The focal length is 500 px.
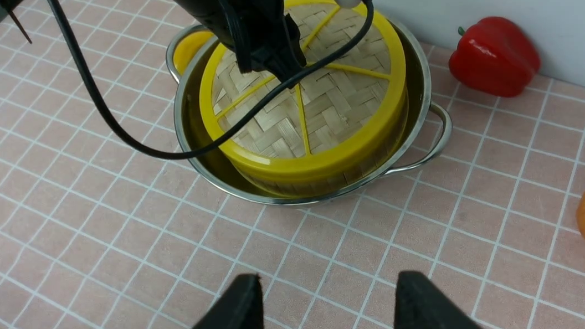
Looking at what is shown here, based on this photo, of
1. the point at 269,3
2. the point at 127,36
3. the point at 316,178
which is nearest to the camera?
the point at 269,3

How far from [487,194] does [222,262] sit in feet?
0.947

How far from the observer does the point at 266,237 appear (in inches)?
21.34

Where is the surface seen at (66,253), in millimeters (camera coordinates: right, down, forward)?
(-256, 101, 580)

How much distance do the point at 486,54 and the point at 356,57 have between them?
0.473ft

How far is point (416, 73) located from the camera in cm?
53.6

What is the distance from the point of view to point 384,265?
1.644 feet

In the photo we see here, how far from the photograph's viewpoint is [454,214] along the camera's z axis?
515 millimetres

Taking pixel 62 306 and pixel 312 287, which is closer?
pixel 312 287

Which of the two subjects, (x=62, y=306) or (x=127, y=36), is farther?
(x=127, y=36)

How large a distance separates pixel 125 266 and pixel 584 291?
1.521 feet

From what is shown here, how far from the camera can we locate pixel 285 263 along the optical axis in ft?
1.713

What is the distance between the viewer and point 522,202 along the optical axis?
0.508 m

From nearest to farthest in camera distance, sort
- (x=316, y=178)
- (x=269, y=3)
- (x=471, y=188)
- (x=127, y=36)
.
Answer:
(x=269, y=3) → (x=316, y=178) → (x=471, y=188) → (x=127, y=36)

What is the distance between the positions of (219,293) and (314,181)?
0.154 m

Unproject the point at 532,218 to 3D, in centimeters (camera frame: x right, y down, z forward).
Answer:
(24.0, 5.4, 49.6)

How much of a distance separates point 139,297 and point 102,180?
0.543 ft

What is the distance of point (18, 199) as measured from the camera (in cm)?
63.2

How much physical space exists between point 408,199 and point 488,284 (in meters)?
0.116

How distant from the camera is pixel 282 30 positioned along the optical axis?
42.3 cm

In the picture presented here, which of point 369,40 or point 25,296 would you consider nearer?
point 369,40

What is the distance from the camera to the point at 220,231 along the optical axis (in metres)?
0.556

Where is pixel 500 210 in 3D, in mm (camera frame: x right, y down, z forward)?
(213, 47, 507)
